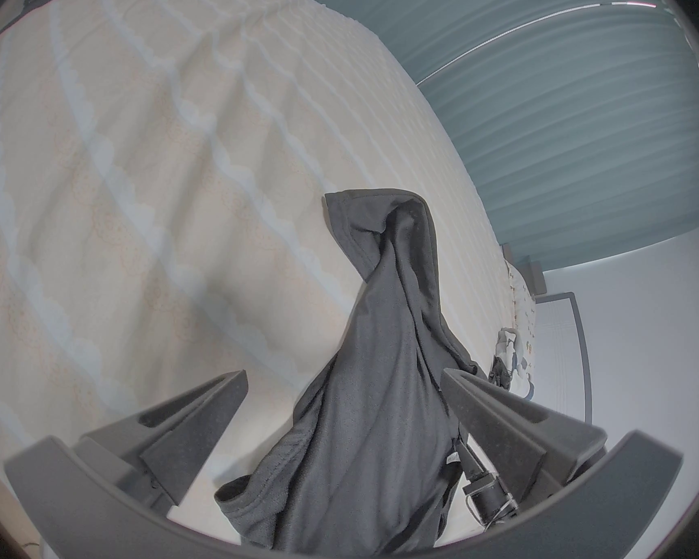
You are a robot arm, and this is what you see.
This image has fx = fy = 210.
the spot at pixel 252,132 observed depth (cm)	14.2
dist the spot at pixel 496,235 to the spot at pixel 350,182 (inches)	68.2
